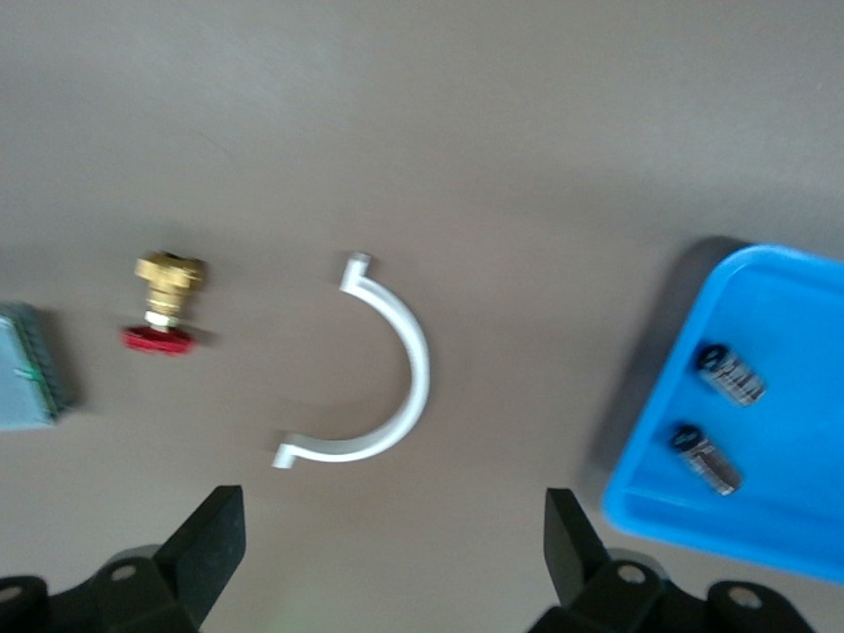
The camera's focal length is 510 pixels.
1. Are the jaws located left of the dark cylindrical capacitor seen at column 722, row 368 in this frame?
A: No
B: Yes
B
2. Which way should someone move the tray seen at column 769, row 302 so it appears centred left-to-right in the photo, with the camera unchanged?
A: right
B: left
B
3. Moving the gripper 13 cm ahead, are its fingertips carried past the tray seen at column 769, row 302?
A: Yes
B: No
B
